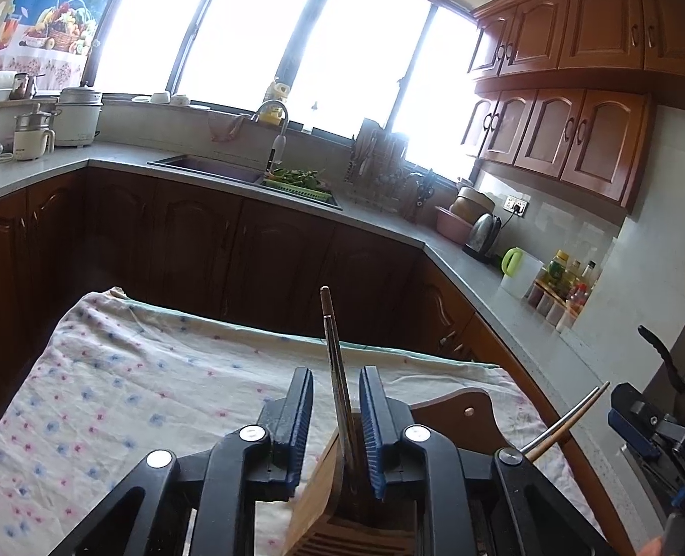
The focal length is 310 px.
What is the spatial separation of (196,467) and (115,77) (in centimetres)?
227.9

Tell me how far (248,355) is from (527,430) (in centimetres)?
47.8

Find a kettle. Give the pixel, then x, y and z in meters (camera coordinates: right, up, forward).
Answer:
(486, 231), at (0.658, 0.218, 1.307)

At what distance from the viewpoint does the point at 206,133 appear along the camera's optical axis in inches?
54.82

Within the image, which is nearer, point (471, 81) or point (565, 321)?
point (565, 321)

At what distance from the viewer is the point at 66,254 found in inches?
34.84

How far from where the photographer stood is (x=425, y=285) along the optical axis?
1133mm

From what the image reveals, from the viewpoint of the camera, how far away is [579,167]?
2.586 ft

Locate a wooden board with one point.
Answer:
(468, 420)

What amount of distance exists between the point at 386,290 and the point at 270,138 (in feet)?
3.13

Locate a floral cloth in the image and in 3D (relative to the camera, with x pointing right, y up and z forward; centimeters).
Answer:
(121, 384), at (-24.2, -11.4, 26.2)

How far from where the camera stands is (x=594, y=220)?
958 mm

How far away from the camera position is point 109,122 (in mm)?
1247

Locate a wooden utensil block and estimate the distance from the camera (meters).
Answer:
(348,535), 0.133 meters

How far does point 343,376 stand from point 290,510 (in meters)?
0.19

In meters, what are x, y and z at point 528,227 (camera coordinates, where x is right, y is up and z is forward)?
(0.935, 0.266, 1.344)

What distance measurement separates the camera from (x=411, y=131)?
172.3 centimetres

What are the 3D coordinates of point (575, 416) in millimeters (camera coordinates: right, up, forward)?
(168, -95, 159)

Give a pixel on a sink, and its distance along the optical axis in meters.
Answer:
[227,166], 1.369 meters

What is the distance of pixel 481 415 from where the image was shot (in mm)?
174

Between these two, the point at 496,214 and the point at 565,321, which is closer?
the point at 565,321

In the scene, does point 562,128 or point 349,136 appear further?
point 349,136
